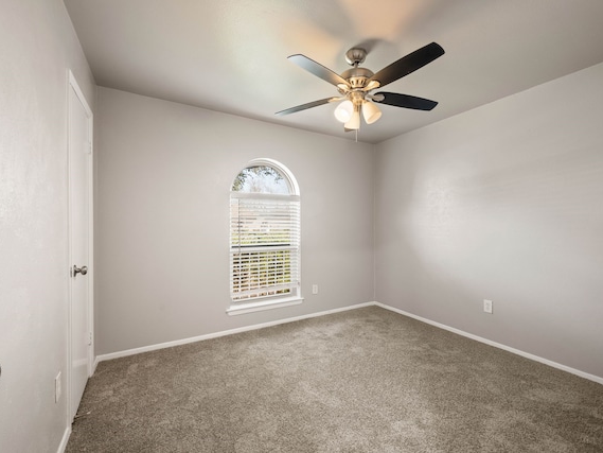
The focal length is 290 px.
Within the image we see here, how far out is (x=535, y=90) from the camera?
100 inches

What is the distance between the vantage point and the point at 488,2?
1616mm

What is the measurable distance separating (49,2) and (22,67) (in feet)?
2.01

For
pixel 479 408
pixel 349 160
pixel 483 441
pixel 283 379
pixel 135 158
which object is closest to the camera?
pixel 483 441

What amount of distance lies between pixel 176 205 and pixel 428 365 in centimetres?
289

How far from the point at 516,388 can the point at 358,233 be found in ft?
8.51

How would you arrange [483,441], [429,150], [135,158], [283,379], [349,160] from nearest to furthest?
[483,441] < [283,379] < [135,158] < [429,150] < [349,160]

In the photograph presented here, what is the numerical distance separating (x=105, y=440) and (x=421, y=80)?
340cm

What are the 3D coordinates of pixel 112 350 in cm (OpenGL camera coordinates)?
(-176, -116, -282)

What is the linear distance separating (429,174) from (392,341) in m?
2.06

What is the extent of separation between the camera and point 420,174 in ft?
12.2

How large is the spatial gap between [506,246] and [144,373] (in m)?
3.52

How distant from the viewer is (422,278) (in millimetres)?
3683

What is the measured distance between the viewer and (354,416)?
1882 millimetres

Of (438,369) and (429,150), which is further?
(429,150)

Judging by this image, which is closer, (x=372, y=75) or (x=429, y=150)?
(x=372, y=75)

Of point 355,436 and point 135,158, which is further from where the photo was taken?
point 135,158

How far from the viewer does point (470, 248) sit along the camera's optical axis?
3.13 m

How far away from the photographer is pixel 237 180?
3581mm

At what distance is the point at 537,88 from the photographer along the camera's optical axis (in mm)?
2529

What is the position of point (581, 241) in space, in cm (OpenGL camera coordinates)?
(232, -12, -228)

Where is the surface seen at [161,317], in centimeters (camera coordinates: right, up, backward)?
(-141, -93, -303)

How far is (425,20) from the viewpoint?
5.79 feet
